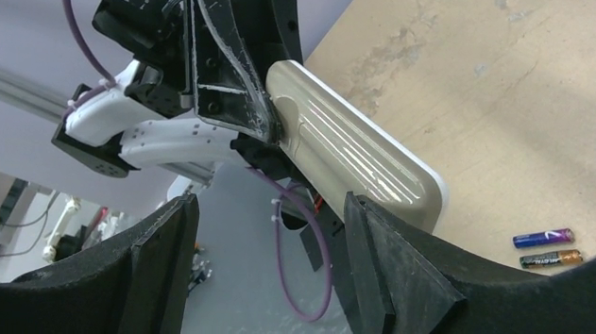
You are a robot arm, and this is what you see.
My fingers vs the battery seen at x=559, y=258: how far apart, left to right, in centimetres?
My estimate is 22.2 cm right.

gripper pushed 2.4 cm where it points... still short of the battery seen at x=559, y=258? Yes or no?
yes

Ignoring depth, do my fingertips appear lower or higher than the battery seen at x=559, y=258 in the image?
The fingertips are higher in the image.

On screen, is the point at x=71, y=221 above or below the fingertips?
The point at x=71, y=221 appears below the fingertips in the picture.

